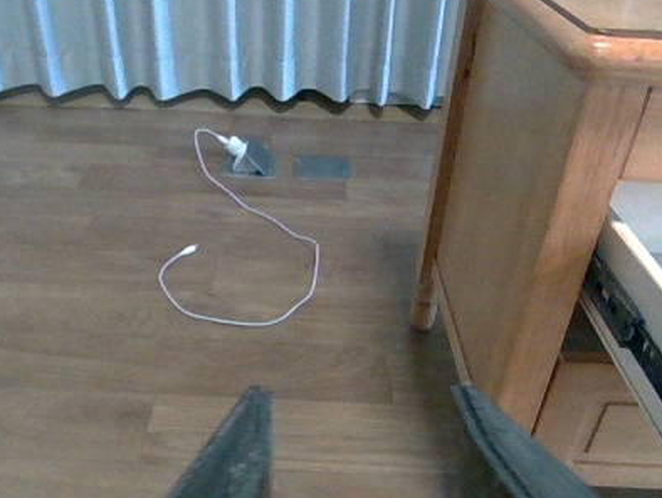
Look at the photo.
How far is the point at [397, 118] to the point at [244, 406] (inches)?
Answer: 71.4 in
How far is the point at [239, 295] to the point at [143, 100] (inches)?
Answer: 40.3 in
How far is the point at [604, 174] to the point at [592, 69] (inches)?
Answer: 3.0 in
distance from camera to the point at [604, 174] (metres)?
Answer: 0.444 m
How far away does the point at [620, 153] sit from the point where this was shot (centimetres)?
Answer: 43.7 cm
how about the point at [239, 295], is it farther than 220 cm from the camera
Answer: no
